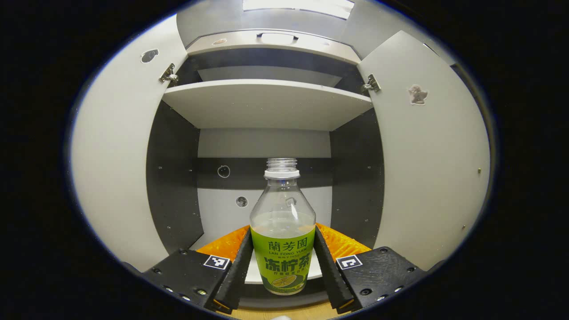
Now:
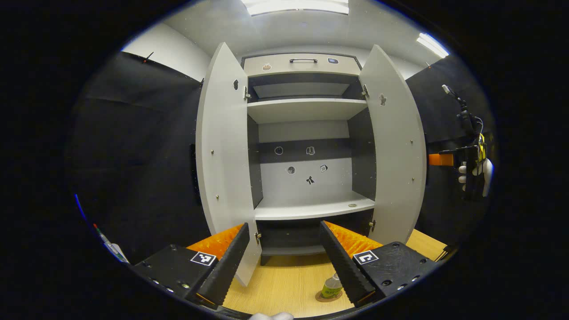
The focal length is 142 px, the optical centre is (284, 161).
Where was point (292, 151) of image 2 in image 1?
[244, 173]
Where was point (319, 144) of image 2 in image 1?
hidden
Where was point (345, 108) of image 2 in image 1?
[333, 109]
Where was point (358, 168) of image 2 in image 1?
[342, 201]
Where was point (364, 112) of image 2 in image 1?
[361, 119]
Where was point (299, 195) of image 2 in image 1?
hidden
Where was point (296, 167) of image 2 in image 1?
[249, 198]
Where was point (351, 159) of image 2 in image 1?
[331, 189]
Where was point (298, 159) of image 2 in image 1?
[252, 186]
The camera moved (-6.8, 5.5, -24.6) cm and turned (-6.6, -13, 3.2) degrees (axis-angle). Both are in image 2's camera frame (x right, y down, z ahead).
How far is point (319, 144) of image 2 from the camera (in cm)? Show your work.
Same point in image 1: hidden, so can't triangulate
Estimated depth ≈ 70.3 cm
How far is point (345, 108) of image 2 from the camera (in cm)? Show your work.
Same point in image 1: (333, 109)
Lens distortion: too large to triangulate
Estimated depth ≈ 50.5 cm
